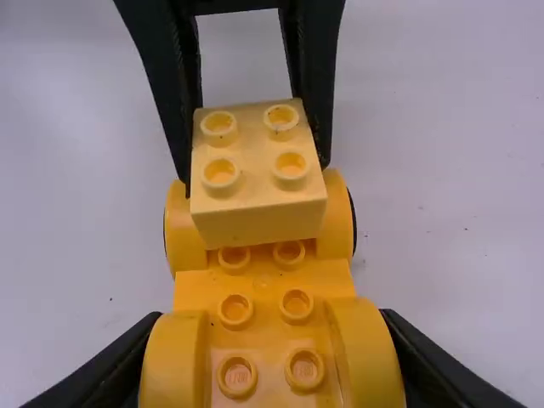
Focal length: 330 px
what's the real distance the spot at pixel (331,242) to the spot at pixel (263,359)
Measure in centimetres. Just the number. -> 3.7
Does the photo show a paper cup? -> Nope
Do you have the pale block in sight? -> Yep
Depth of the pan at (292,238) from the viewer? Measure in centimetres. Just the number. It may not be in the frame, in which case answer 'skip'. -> skip
